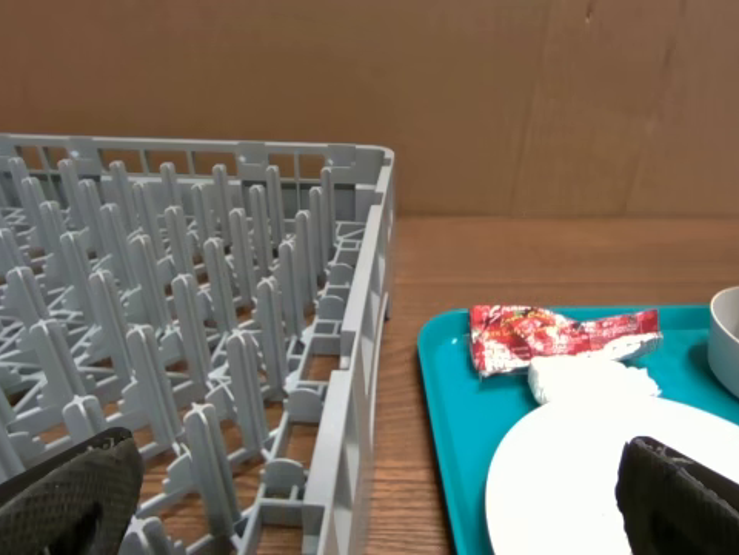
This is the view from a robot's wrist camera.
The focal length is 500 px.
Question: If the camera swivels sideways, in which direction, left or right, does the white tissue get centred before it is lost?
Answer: Right

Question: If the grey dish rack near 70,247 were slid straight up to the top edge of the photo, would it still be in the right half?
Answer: No

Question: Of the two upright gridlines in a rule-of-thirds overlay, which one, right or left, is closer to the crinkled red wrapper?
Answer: Right

